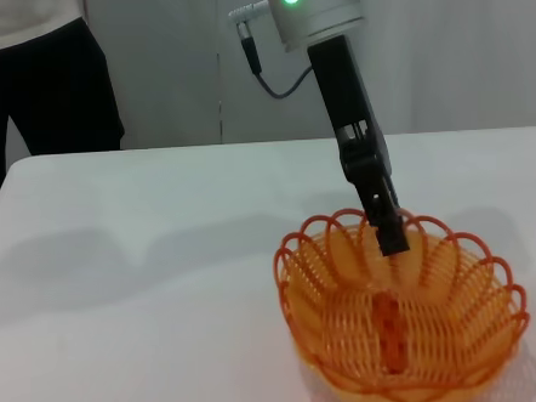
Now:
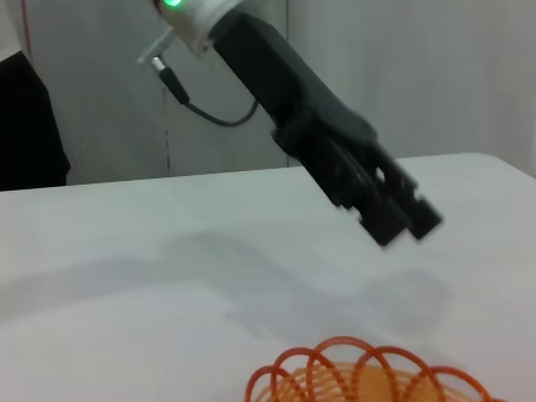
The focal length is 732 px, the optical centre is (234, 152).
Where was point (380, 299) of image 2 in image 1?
hidden
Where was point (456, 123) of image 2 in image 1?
[522, 94]
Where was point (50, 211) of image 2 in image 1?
[105, 176]
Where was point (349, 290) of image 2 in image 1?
hidden
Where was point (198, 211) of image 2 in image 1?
[253, 180]
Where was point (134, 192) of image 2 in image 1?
[188, 158]
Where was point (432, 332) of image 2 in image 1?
hidden
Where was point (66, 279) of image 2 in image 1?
[120, 245]
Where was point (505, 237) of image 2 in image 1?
out of view
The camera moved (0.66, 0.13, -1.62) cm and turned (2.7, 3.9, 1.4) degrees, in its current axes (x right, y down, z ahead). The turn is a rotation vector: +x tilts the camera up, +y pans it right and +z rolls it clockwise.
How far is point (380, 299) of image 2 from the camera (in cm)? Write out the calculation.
Match in image 1: hidden, so can't triangulate
Estimated depth ≈ 54.3 cm
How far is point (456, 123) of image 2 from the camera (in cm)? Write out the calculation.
Match in image 1: (522, 94)
Lens distortion: small
Without the rotation = (522, 94) rotated by (-2.7, -3.9, -1.4) degrees = (464, 123)
Disparity in x = 464 − 456 = 8 px, too small to triangulate
Estimated depth ≈ 122.2 cm
